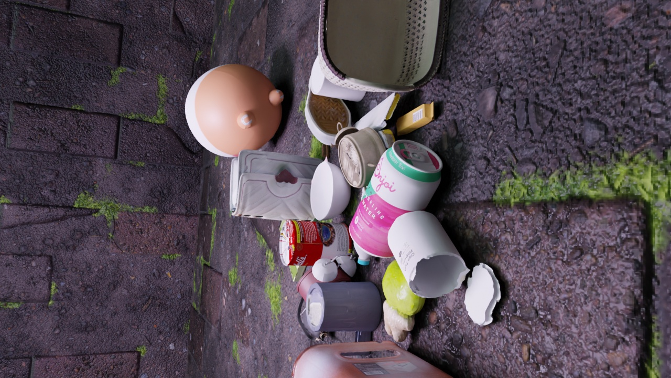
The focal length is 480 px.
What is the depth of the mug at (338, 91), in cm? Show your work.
Edges: (313, 62), (362, 99)
Real span ≈ 11.7 cm
Span in pixels = sqrt((362 - 313)^2 + (99 - 62)^2) = 61 px
Depth = focal length * real span / span in pixels = 480 * 11.7 / 61 = 92.1 cm
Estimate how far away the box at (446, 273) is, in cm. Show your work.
Edges: (390, 226), (492, 318)
Real span ≈ 17.1 cm
Span in pixels = sqrt((492 - 390)^2 + (318 - 226)^2) = 137 px
Depth = focal length * real span / span in pixels = 480 * 17.1 / 137 = 59.9 cm
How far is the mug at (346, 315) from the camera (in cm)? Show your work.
Edges: (301, 313), (382, 313)
Real span ≈ 13.6 cm
Span in pixels = 382 - 301 = 81 px
Depth = focal length * real span / span in pixels = 480 * 13.6 / 81 = 80.6 cm
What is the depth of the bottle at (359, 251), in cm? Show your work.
Edges: (362, 188), (368, 265)
Real span ≈ 12.8 cm
Span in pixels = sqrt((368 - 362)^2 + (265 - 188)^2) = 77 px
Depth = focal length * real span / span in pixels = 480 * 12.8 / 77 = 79.8 cm
